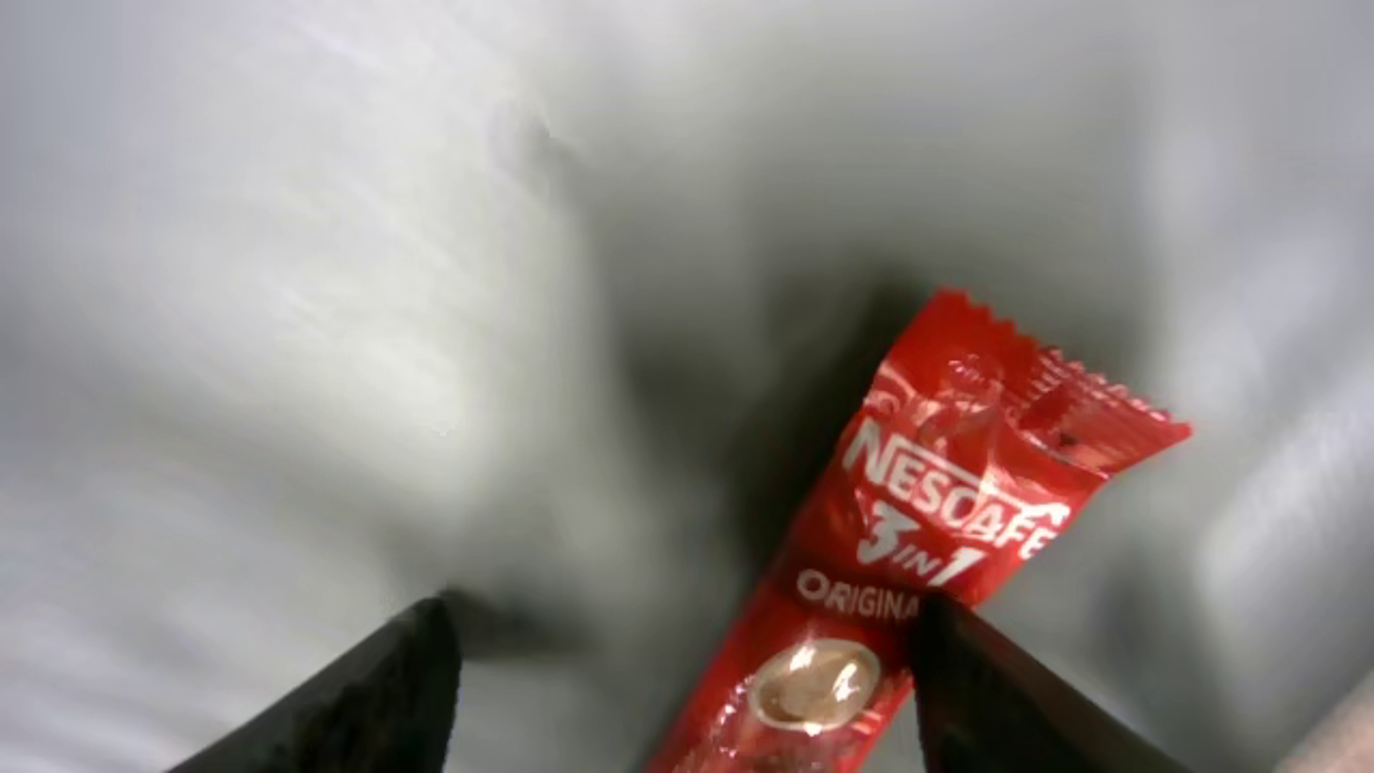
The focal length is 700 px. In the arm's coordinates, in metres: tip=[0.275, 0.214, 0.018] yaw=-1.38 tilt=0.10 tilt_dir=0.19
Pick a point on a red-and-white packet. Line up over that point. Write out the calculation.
Red-and-white packet: pixel (995, 432)
Spot straight below the gripper: (683, 592)
Gap right in the image ≈ 0.036 m
Gap up in the image ≈ 0.032 m
Image right, in the arm's axes = (cos(yaw), sin(yaw)) = (cos(-1.38), sin(-1.38)) = (0.190, -0.982)
Image up, in the arm's axes = (-sin(yaw), cos(yaw)) = (0.982, 0.190)
Move = gap right · image right + gap up · image up = 0.036 · (0.190, -0.982) + 0.032 · (0.982, 0.190) = (0.038, -0.029) m
New position = tip + move = (0.275, 0.214) + (0.038, -0.029) = (0.313, 0.185) m
Distance to move = √(0.038² + (-0.029)²) = 0.048 m
Lined up before the move (within 0.02 m)? 0.048 ≥ 0.02, so no
